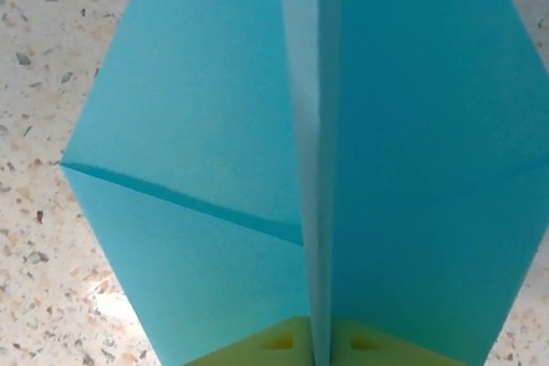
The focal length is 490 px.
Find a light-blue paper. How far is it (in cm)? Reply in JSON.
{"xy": [209, 154], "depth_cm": 8.8}
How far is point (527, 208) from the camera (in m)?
0.094
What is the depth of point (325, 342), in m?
0.071
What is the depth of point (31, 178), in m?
0.132
